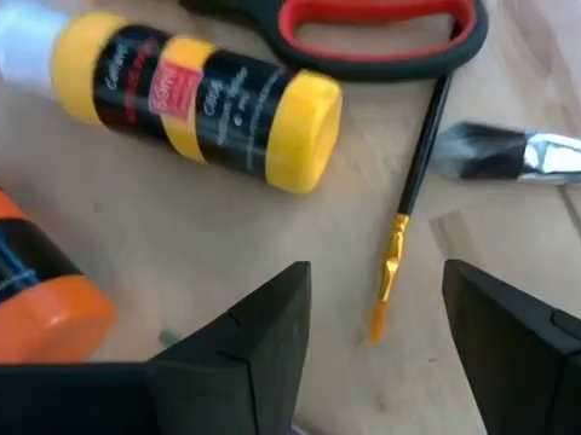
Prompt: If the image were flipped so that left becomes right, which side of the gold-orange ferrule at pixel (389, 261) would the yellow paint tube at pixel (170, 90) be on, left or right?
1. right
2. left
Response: 1

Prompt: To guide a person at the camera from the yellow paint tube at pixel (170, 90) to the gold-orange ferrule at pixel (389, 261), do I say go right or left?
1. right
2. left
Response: 1

